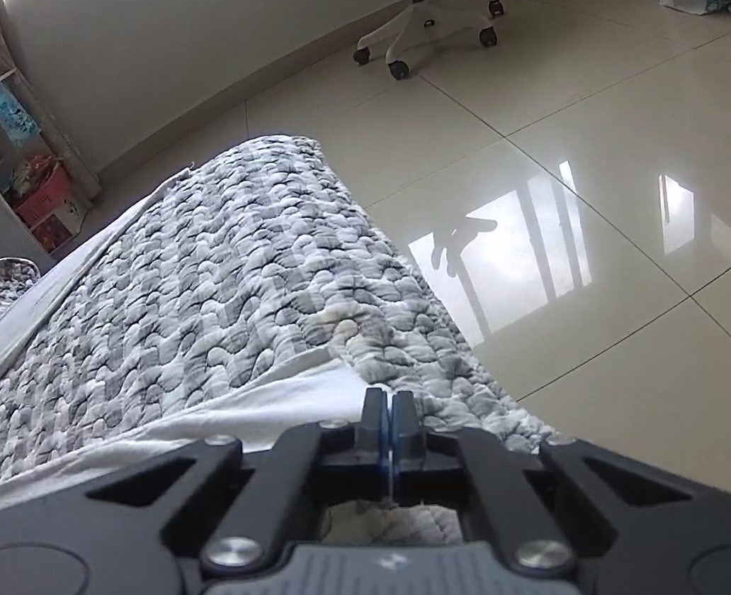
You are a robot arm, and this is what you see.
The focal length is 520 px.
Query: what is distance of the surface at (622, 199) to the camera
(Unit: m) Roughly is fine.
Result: around 0.79 m
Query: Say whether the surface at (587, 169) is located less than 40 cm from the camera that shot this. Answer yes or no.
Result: no
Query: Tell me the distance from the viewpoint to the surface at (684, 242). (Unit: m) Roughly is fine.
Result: around 0.67 m
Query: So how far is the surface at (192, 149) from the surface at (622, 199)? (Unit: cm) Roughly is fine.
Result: around 168 cm
